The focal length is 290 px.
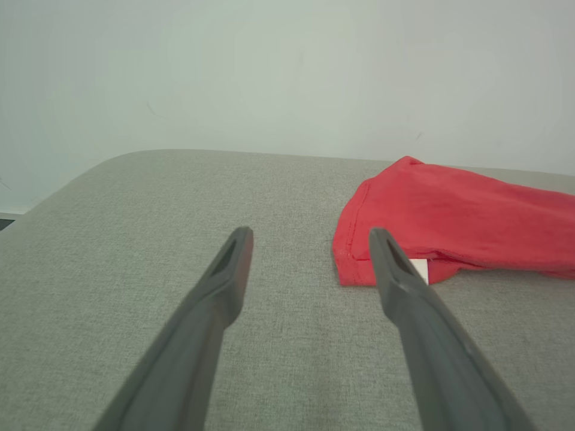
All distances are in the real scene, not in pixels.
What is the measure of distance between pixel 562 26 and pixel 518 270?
0.564 m

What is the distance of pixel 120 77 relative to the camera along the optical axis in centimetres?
60.5

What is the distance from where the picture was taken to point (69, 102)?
636 millimetres

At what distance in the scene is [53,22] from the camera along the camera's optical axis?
1.840 ft

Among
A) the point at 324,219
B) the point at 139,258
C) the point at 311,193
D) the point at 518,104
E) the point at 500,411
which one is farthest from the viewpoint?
the point at 518,104

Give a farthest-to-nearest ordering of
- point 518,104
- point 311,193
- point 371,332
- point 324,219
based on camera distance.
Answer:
point 518,104 > point 311,193 > point 324,219 > point 371,332

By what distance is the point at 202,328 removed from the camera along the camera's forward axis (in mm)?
70

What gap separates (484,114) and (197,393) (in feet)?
2.375

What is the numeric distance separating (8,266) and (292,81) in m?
0.521

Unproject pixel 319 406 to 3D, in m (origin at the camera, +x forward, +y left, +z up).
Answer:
(0.167, -0.019, -0.114)

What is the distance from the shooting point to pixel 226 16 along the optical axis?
1.772 ft

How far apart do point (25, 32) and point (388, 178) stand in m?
0.745

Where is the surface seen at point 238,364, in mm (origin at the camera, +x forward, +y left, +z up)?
(185, 32, -97)

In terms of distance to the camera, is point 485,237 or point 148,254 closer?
point 485,237

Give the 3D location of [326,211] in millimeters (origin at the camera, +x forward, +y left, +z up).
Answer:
(312, -42, 4)

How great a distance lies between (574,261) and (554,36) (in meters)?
0.552

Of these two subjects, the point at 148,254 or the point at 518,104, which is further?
the point at 518,104

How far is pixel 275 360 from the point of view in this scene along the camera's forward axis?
187mm

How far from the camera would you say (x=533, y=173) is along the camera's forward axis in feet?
1.451

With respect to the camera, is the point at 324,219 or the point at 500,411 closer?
the point at 500,411

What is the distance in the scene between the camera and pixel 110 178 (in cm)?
39.4

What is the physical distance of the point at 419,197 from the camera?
288 mm

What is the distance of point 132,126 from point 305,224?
548 mm
